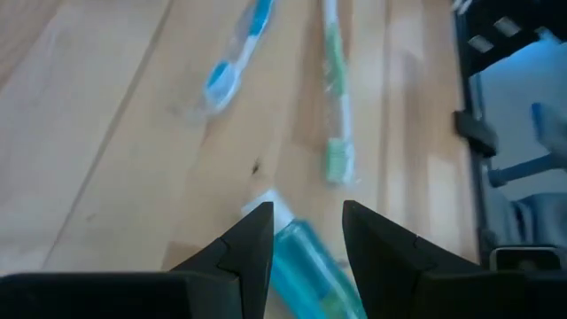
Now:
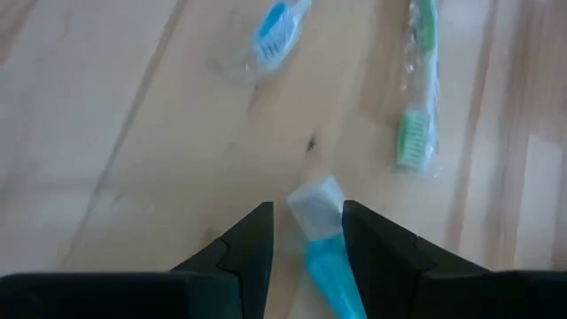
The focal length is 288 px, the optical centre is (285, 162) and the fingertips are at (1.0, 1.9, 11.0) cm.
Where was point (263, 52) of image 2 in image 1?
[211, 98]
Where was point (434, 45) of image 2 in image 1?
[346, 90]
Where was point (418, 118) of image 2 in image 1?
[339, 144]
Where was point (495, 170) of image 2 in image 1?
[406, 181]
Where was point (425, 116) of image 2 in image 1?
[344, 141]
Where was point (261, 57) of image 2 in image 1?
[210, 101]
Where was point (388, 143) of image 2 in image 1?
[317, 165]
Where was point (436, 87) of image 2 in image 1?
[350, 119]
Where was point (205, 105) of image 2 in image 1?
[165, 138]
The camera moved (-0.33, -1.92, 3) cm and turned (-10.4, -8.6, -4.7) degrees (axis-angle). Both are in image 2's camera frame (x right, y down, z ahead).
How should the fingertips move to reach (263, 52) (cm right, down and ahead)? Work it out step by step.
In image 1: (211, 98)
Lens distortion: small
Corrected for the turn = (211, 98) rotated by (10.4, 8.6, 4.7) degrees = (261, 38)
Shift in y = 38 - 52 = -14 px
Pixels from centre = 38 - 162 = -124 px
Depth = (focal length * move down - pixels from centre * move ahead) / shift = (288 * (-1.92) - (-124) * 3) / (-14) = (-552.96 - (-372)) / (-14) = -180.96 / (-14) = 12.9 cm
Right of the camera = (x - centre x) * depth / focal length = (263 - 285) * 12.9 / 288 = -1.0 cm
Down from the camera = (y - centre y) * depth / focal length = (52 - 162) * 12.9 / 288 = -4.9 cm
From the fingertips = (right, down, depth) - fingertips = (-1.0, -4.9, 12.9) - (1.0, 1.9, 11.0) = (-2.0, -6.8, 1.9) cm
Between the fingers? no
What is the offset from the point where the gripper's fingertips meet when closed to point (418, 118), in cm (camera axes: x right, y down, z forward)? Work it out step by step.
In image 1: (339, 144)
Lens distortion: small
Corrected for the turn = (339, 144) rotated by (10.4, 8.6, 4.7) degrees = (391, 95)
Shift in x = 391 - 418 = -27 px
Pixels from centre = 391 - 285 = 106 px
Depth = (focal length * move right - pixels from centre * move ahead) / shift = (288 * (-0.33) - 106 * 3) / (-27) = (-95.04 - 318) / (-27) = -413.04 / (-27) = 15.3 cm
Right of the camera = (x - centre x) * depth / focal length = (418 - 285) * 15.3 / 288 = 7.1 cm
Down from the camera = (y - centre y) * depth / focal length = (118 - 162) * 15.3 / 288 = -2.3 cm
From the fingertips = (right, down, depth) - fingertips = (7.1, -2.3, 15.3) - (1.0, 1.9, 11.0) = (6.1, -4.2, 4.3) cm
Between the fingers? no
